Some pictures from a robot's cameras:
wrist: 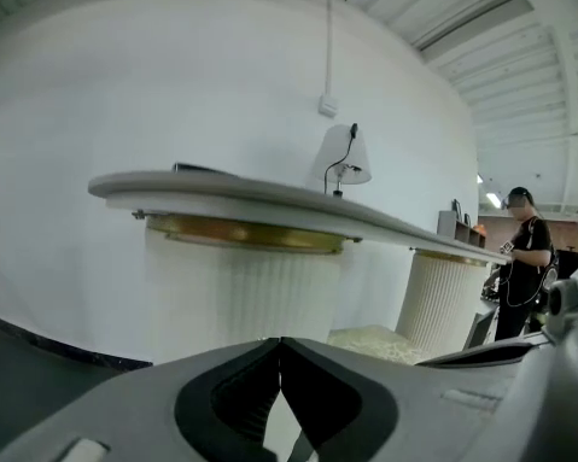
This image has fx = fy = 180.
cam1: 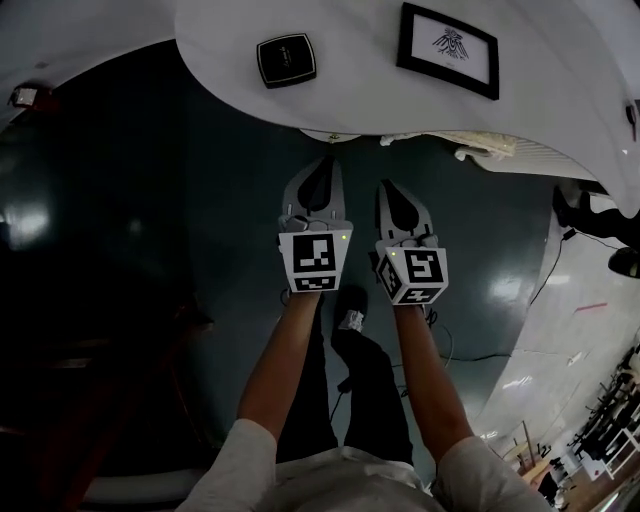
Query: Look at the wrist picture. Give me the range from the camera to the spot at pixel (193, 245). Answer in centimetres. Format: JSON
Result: {"result_cm": 17.9}
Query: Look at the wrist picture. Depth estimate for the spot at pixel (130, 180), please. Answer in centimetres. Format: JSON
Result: {"result_cm": 9.8}
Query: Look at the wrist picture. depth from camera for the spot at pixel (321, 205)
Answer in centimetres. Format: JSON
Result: {"result_cm": 12.9}
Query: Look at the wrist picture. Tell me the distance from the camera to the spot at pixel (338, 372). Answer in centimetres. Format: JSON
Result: {"result_cm": 6.3}
